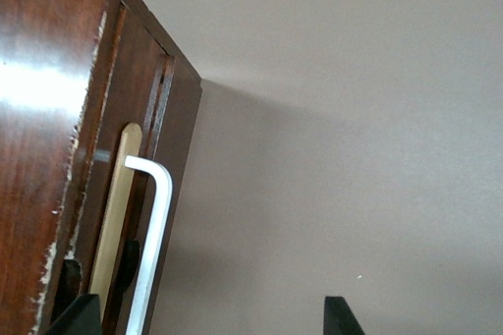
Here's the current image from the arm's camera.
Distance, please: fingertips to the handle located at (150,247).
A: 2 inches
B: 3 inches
B
